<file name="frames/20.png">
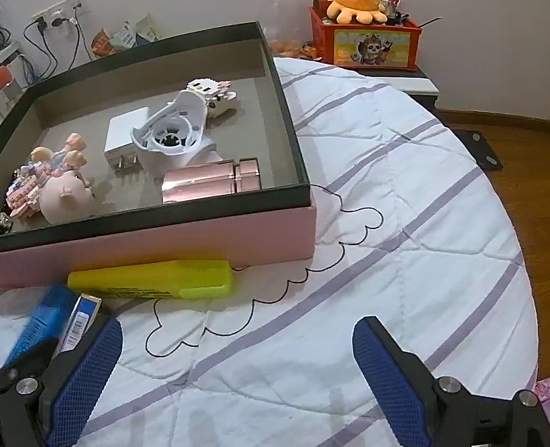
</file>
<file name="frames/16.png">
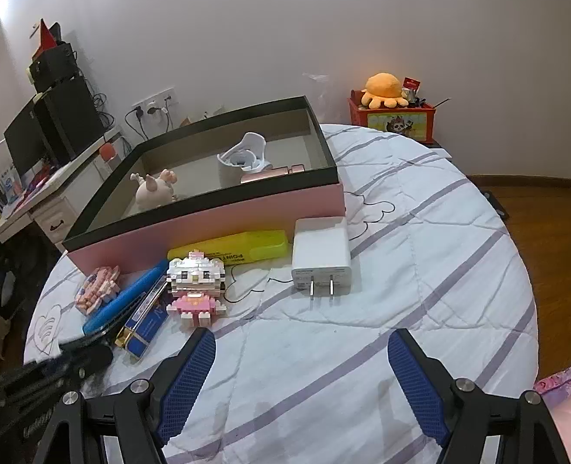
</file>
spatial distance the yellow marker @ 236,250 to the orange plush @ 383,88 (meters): 0.976
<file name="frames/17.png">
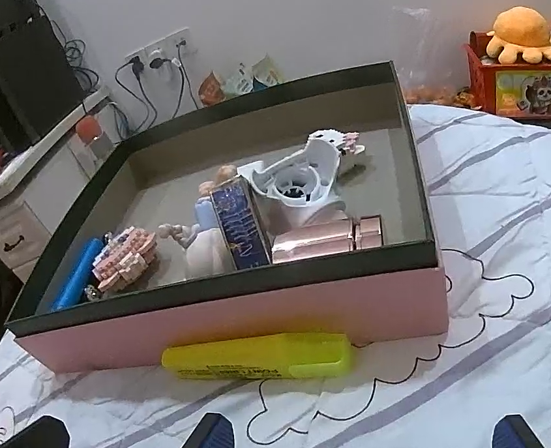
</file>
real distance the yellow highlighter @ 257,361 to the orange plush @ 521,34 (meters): 0.974
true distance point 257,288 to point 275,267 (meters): 0.015
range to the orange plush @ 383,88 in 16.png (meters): 0.875
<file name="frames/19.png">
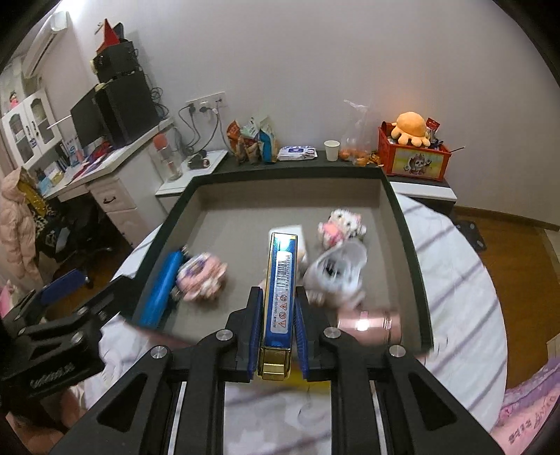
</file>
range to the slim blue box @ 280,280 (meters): 0.108
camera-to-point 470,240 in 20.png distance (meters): 0.179
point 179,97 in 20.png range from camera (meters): 0.196
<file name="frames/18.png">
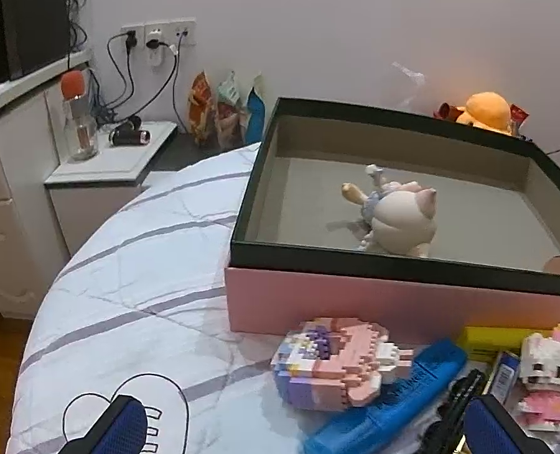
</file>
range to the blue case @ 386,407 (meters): 0.153
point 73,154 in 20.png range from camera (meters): 0.188
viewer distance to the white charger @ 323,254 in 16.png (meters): 0.173
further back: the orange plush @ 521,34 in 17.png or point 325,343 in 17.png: orange plush @ 521,34 in 17.png
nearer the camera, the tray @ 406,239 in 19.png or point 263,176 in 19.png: tray @ 406,239 in 19.png
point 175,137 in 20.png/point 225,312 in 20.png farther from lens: point 175,137 in 20.png
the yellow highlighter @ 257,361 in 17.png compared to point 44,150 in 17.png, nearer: yellow highlighter @ 257,361 in 17.png
